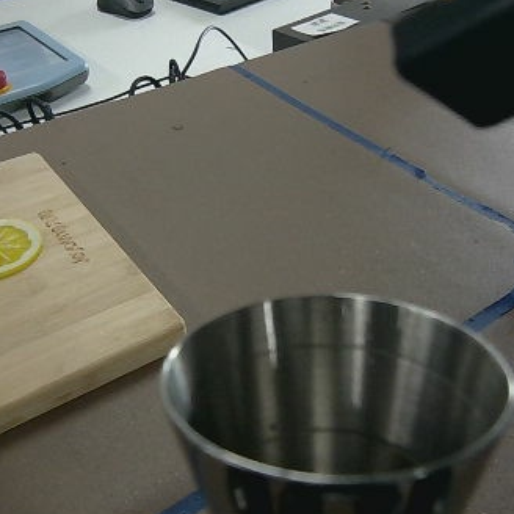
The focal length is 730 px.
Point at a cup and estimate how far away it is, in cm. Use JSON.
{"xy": [337, 419], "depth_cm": 13.5}
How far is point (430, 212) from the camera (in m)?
0.520
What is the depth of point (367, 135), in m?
0.614
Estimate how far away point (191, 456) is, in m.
0.095
